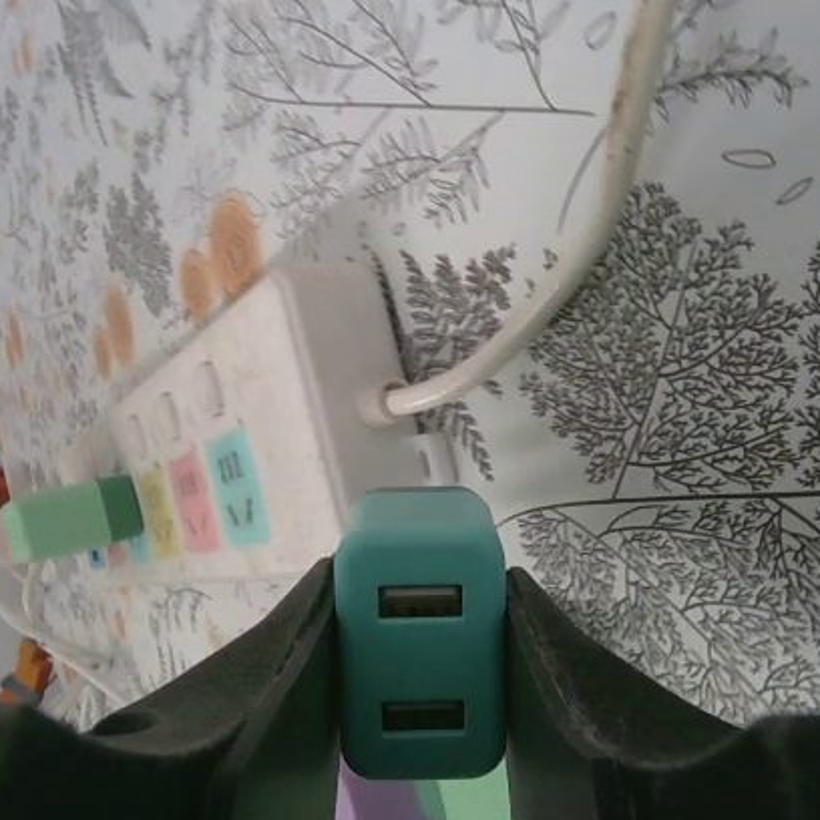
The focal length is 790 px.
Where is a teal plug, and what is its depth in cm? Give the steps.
Position in the image: (65, 521)
Opposite edges: (5, 536), (137, 502)
Span in pixels = √((137 - 5)² + (536 - 502)²) = 136 px
Actual span ≈ 5.1 cm
Depth = focal length · actual span / span in pixels = 790 · 5.1 / 136 = 29.6 cm
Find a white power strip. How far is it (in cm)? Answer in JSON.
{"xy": [250, 453], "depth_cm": 22.4}
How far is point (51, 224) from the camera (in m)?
0.45
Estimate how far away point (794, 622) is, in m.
0.14
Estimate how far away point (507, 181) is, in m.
0.17
